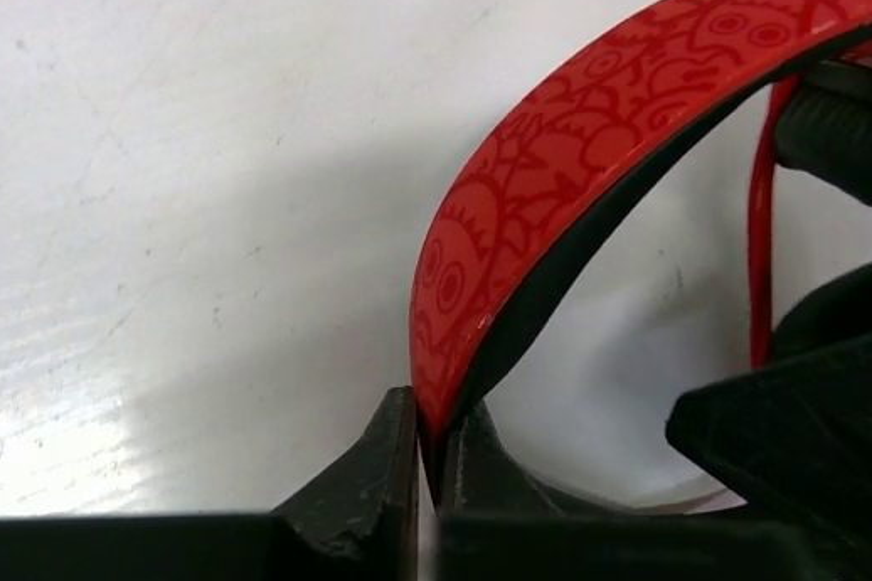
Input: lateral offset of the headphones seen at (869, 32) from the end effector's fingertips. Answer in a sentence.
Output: The horizontal offset in the image from the tool tip to the headphones seen at (869, 32) is 2.8 in right.
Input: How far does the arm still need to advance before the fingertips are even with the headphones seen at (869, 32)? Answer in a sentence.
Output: Looking down the gripper's axis, the fingertips are behind the headphones seen at (869, 32) by 0.9 in.
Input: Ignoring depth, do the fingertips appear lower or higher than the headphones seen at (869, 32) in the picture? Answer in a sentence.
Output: The fingertips are lower in the picture.
